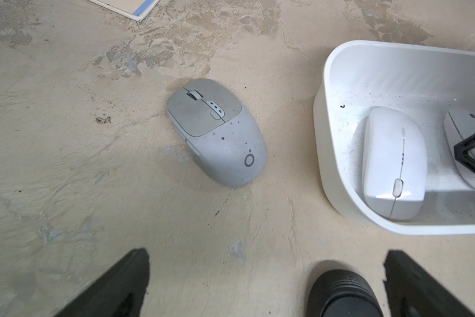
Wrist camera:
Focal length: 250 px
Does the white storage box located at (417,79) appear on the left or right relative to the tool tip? For the white storage box located at (417,79), it's right.
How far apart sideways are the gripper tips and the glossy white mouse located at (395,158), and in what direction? Probably 11.6 centimetres right.
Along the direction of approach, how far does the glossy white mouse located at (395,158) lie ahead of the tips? About 12.8 centimetres, forward only.
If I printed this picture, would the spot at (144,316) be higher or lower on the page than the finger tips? The spot at (144,316) is lower in the picture.
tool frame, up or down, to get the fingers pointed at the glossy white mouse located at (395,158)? In gripper coordinates, the vertical direction toward the glossy white mouse located at (395,158) is down.
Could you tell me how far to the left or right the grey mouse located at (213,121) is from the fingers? Just about 4.7 centimetres left.
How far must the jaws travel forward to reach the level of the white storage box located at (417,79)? About 20.9 centimetres, forward only.
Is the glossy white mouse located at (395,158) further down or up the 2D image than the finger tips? In the 2D image, the glossy white mouse located at (395,158) appears further up.
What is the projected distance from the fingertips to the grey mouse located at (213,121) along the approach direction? 12.4 centimetres or so.
